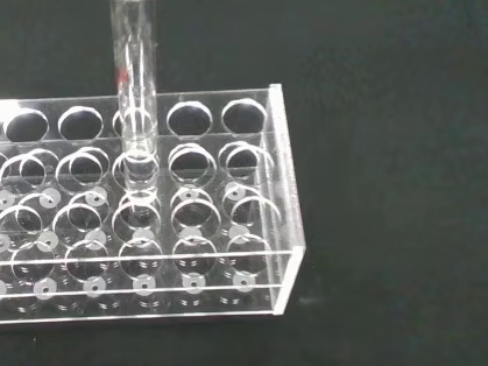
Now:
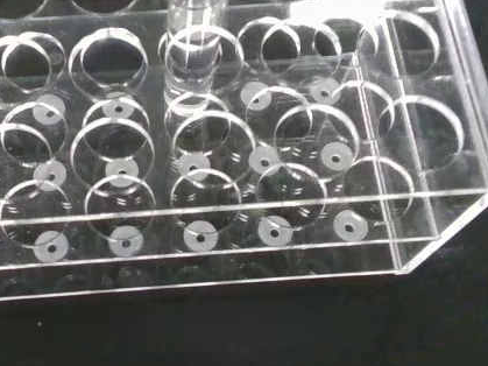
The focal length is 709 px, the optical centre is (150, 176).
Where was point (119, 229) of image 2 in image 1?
[90, 278]
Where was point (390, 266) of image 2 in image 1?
[269, 308]
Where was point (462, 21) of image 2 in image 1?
[288, 153]
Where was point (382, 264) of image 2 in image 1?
[264, 306]
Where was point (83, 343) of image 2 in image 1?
[62, 352]
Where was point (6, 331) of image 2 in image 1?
[12, 343]
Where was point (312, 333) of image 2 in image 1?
[214, 351]
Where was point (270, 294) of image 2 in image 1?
[189, 324]
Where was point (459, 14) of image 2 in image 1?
[286, 148]
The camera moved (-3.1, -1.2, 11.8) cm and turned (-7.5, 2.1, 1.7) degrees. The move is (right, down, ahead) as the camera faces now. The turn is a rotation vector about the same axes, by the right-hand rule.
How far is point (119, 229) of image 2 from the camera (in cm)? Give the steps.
Match in image 1: (90, 278)
Lens distortion: small
Without the rotation = (90, 278) rotated by (7.5, -2.1, -1.7) degrees = (66, 187)
Disparity in x = 66 - 119 = -53 px
Pixels from centre = 66 - 150 = -84 px
Depth = (focal length * move right - pixels from centre * move ahead) / disparity = (709 * (-3.1) - (-84) * 11.8) / (-53) = (-2197.9 - (-991.2)) / (-53) = -1206.7 / (-53) = 22.8 cm
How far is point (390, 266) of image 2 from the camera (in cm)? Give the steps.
Match in image 1: (269, 308)
Lens distortion: small
Without the rotation = (269, 308) rotated by (7.5, -2.1, -1.7) degrees = (243, 210)
Disparity in x = 243 - 390 = -147 px
Pixels from centre = 243 - 150 = 93 px
Depth = (focal length * move right - pixels from centre * move ahead) / disparity = (709 * (-3.1) - 93 * 11.8) / (-147) = (-2197.9 - 1097.4) / (-147) = -3295.3 / (-147) = 22.4 cm
